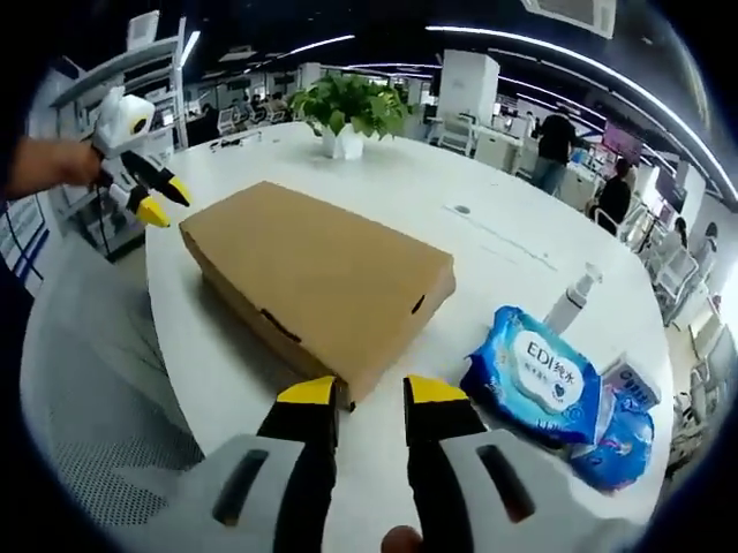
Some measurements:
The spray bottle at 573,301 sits 196mm from the camera.
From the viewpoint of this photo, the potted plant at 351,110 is 592mm away.
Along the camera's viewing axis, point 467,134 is 2649mm out.
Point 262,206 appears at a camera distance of 267mm.
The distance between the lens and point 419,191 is 565mm.
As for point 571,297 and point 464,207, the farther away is point 464,207.
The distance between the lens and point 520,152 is 2376mm.
